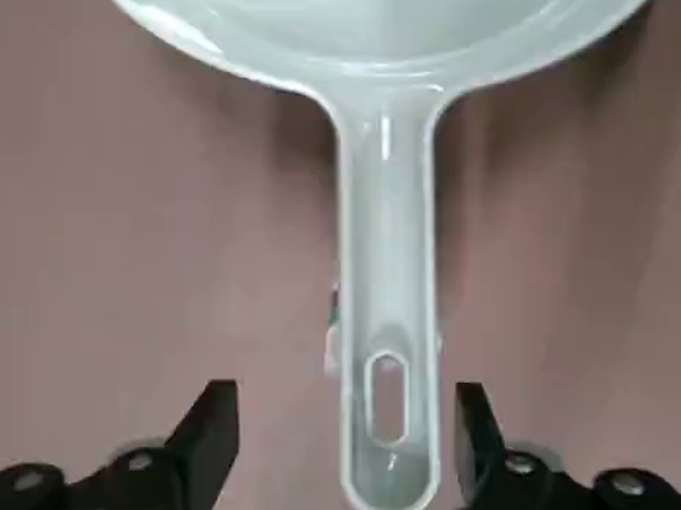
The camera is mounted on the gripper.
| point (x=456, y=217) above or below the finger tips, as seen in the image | above |
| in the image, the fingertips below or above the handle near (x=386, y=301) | below |
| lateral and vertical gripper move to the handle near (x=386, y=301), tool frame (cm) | right: 1.0 / up: 2.6 |
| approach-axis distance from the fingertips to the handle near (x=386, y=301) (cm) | 1.4 |
